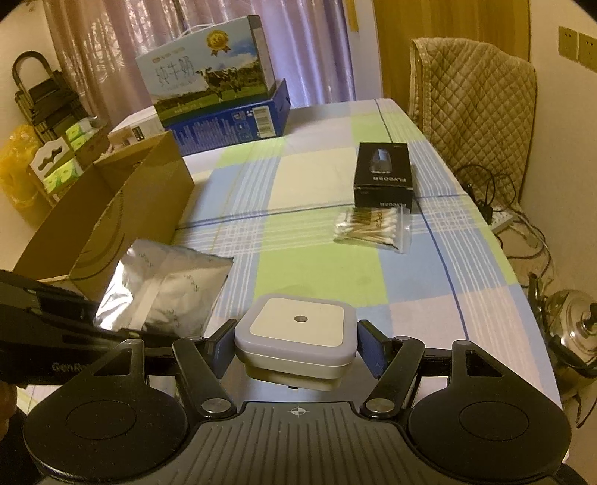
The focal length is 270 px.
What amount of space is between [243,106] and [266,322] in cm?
56.1

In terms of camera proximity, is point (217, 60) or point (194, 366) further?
point (217, 60)

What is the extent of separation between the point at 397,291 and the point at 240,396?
19.2cm

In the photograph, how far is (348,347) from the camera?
0.10 m

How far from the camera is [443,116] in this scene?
2.018ft

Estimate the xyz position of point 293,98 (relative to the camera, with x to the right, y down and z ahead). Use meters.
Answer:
(-0.023, -0.921, 1.433)

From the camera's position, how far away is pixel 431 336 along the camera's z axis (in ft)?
0.80

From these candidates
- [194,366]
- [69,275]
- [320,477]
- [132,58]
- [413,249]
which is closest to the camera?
[320,477]

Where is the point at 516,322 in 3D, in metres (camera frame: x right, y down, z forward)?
(0.232, 0.069, 0.223)

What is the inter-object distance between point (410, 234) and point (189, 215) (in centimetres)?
35.8

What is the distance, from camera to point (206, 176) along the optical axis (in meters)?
0.53

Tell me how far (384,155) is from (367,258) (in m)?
0.17

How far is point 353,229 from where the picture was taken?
1.111ft

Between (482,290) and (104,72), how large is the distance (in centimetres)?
218.0

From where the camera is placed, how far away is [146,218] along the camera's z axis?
353 millimetres

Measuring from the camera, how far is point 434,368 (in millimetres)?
81

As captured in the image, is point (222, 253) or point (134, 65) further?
point (134, 65)

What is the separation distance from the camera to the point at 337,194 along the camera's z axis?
41.8 cm

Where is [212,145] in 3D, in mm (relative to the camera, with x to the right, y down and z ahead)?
(-204, -271, 614)

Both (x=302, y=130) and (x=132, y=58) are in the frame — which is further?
(x=132, y=58)

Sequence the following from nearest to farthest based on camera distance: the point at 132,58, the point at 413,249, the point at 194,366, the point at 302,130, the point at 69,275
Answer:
the point at 194,366
the point at 69,275
the point at 413,249
the point at 302,130
the point at 132,58

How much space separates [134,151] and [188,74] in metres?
0.21

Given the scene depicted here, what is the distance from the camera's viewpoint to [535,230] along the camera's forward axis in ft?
2.13
